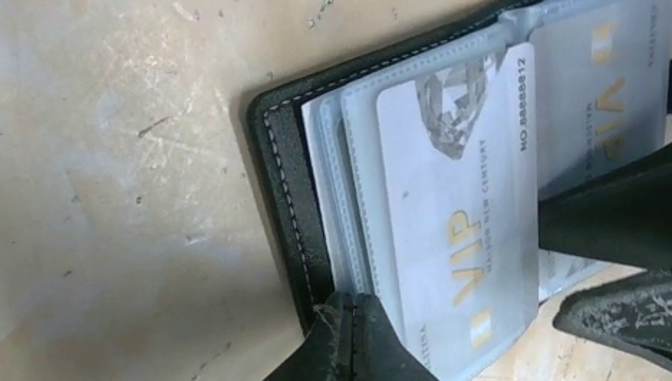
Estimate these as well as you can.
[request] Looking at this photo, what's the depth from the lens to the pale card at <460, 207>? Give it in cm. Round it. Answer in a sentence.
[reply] The z-distance from the camera to the pale card at <460, 207> is 16 centimetres.
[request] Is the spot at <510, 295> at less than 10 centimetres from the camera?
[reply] No
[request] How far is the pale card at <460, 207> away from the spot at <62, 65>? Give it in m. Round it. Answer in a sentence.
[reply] The 3D distance between the pale card at <460, 207> and the spot at <62, 65> comes to 0.10 metres.
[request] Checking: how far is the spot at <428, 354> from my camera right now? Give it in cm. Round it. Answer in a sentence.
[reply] Along the camera's viewing axis, the spot at <428, 354> is 16 centimetres out.
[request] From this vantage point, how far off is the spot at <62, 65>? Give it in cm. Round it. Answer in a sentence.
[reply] The spot at <62, 65> appears at a camera distance of 11 centimetres.
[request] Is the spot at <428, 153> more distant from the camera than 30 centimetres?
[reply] No
